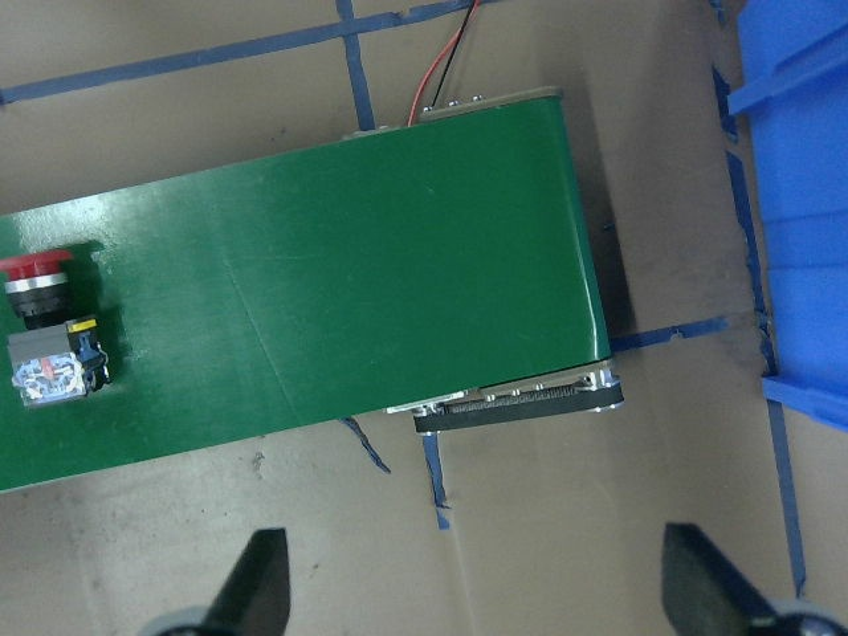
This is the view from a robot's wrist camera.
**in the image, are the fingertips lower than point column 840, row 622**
No.

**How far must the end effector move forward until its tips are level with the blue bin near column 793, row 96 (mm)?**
Something like 217 millimeters.

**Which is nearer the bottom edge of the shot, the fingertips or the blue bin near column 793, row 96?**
The fingertips are nearer the bottom of the shot than the blue bin near column 793, row 96.

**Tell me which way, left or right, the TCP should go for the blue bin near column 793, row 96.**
Easy: right.

